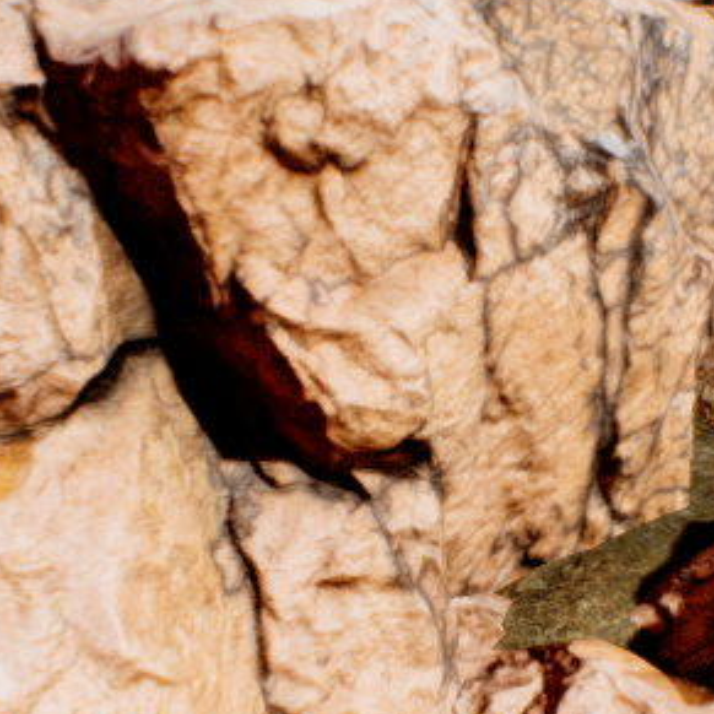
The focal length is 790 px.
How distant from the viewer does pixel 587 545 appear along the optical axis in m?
23.4

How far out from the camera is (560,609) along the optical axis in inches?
824

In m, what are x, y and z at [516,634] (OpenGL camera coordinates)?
(4.37, -7.62, -20.26)

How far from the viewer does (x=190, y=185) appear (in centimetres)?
1538

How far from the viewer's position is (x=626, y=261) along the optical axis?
19085mm

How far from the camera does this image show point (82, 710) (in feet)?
43.8

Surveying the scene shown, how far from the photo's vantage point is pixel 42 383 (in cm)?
1540

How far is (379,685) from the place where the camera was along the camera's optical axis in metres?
16.6

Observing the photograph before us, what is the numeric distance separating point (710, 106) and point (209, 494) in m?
16.9

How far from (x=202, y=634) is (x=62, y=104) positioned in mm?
10145

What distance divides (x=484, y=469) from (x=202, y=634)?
24.9 ft

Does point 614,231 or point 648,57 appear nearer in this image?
point 614,231

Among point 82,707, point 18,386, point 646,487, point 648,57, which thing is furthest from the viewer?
point 646,487

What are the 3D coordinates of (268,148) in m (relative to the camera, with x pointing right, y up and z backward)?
(-1.42, 3.61, -15.39)

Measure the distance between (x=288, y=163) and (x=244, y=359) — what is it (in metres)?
3.90

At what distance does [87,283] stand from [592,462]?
1354 centimetres

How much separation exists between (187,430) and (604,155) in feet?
36.9

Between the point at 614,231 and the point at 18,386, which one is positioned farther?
the point at 614,231

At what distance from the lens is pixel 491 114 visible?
670 inches

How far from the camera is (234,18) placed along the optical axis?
1487 cm

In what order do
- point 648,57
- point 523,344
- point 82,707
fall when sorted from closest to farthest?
1. point 82,707
2. point 523,344
3. point 648,57

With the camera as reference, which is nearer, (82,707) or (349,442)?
(82,707)

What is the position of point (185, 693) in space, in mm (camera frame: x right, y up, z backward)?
(-3174, -6396, -14770)
